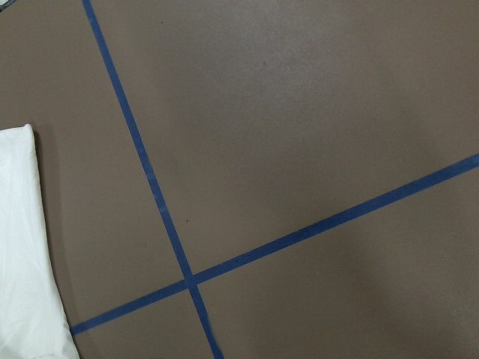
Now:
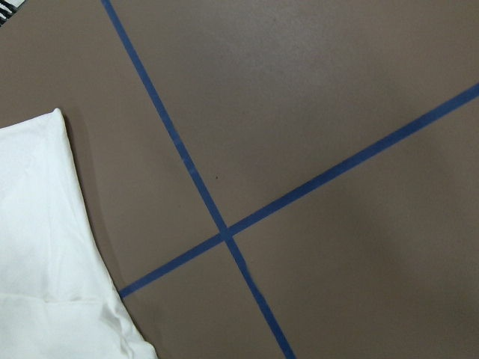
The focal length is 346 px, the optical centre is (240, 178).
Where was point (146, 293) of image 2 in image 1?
[99, 334]
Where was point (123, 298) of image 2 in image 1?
[74, 335]
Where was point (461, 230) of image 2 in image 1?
[433, 310]
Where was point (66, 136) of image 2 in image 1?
[35, 155]
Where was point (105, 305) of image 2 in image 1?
[54, 342]
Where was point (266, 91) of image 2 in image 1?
[248, 136]
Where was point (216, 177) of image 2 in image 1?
[187, 220]
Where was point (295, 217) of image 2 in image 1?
[264, 273]
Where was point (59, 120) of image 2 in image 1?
[29, 137]
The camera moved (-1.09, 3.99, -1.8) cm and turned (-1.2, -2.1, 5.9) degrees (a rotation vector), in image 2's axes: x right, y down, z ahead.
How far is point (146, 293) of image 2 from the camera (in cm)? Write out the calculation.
In image 1: (99, 334)
Lens distortion: small
Corrected for the turn = (99, 334) rotated by (1.2, 2.1, -5.9) degrees = (131, 336)
Disparity in y = 336 - 293 = 43 px
Pixels from centre = 336 - 178 = 158 px
Depth = (focal length * move down - pixels from centre * move ahead) / disparity = (346 * 3.99 - 158 * (-1.8)) / 43 = (1380.54 - (-284.4)) / 43 = 1664.94 / 43 = 38.7 cm
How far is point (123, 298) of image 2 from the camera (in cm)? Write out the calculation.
In image 1: (74, 335)
Lens distortion: small
Corrected for the turn = (74, 335) rotated by (1.2, 2.1, -5.9) degrees = (107, 339)
Disparity in y = 339 - 298 = 41 px
Pixels from centre = 339 - 178 = 161 px
Depth = (focal length * move down - pixels from centre * move ahead) / disparity = (346 * 3.99 - 161 * (-1.8)) / 41 = (1380.54 - (-289.8)) / 41 = 1670.34 / 41 = 40.7 cm
